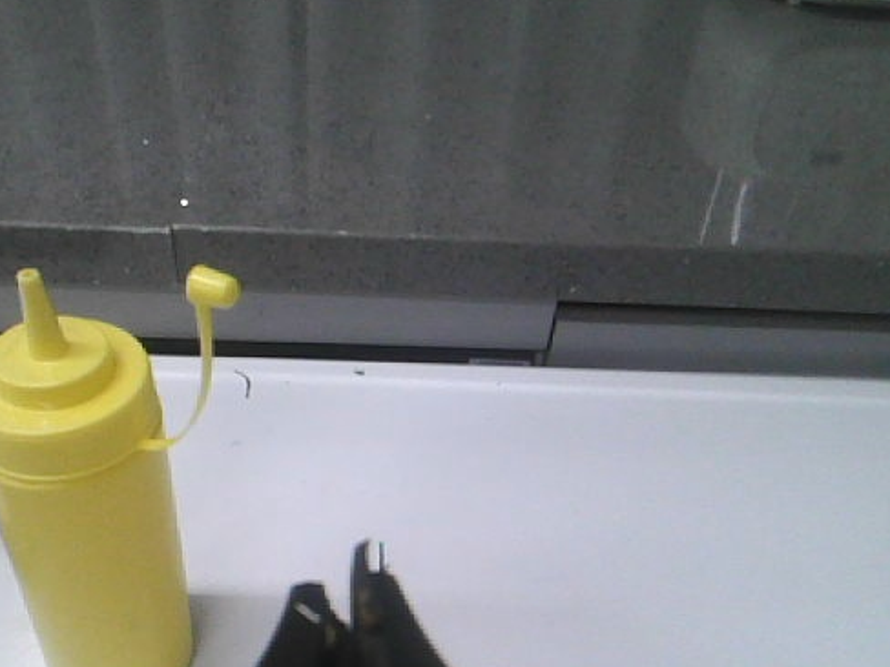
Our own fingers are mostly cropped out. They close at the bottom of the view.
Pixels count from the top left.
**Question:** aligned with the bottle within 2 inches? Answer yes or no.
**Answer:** no

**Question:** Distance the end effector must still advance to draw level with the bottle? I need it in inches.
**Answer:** Roughly 6.3 inches ahead of the tips.

